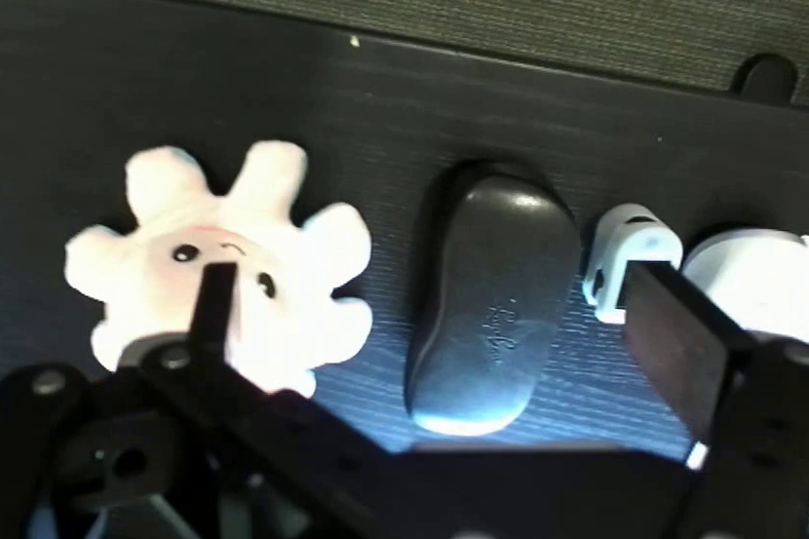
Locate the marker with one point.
I don't see any marker in this image.
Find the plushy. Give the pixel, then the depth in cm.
column 321, row 280, 40 centimetres
